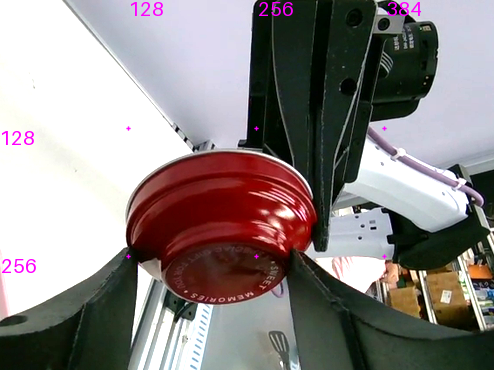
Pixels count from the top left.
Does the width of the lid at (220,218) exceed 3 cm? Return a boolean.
True
